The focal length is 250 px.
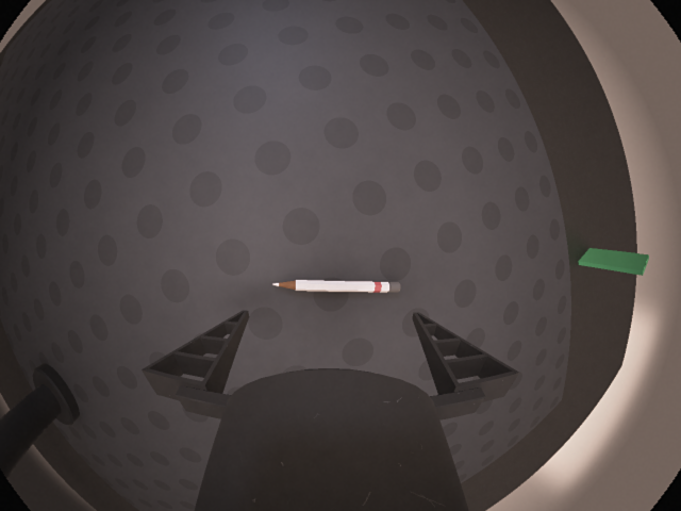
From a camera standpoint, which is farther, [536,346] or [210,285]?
[536,346]

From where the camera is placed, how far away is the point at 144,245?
161 mm

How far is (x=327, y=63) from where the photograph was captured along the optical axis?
172mm

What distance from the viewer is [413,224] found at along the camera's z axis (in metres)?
0.198

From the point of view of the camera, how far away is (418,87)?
0.188 m

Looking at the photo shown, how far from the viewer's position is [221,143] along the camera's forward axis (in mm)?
165

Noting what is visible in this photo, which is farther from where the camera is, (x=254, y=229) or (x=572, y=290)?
(x=572, y=290)

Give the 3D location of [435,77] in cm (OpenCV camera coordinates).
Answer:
(9.4, -17.5, 19.0)

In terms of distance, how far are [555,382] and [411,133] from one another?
0.461m

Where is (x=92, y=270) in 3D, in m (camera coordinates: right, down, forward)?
(-0.232, 0.014, 0.150)

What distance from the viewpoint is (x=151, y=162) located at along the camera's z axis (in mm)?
155

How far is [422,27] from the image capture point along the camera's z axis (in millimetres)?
182

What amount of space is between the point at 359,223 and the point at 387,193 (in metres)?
0.034

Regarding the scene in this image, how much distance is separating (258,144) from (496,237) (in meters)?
0.233

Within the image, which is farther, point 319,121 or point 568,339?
point 568,339

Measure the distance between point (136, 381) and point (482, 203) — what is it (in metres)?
0.383

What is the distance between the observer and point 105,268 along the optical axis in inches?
6.06
